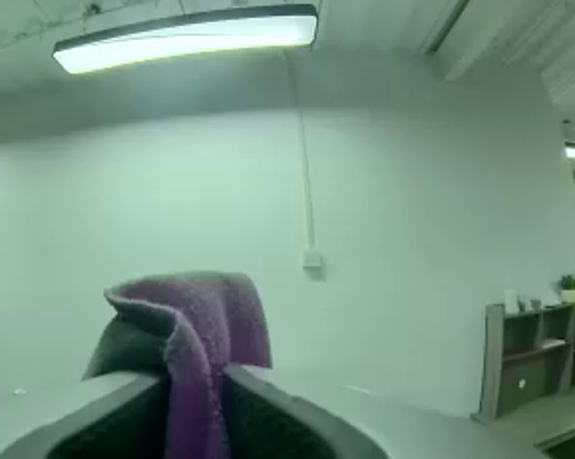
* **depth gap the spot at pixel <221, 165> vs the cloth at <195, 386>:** 1.46 m
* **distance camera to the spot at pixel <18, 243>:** 1.35 m
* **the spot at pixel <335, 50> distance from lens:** 1.72 m
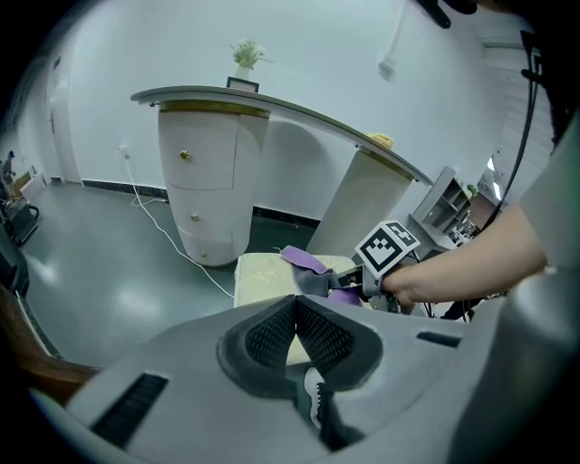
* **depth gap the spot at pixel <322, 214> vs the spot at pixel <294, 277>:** 0.82 m
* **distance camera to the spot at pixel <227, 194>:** 0.45 m
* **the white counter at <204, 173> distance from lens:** 0.35 m
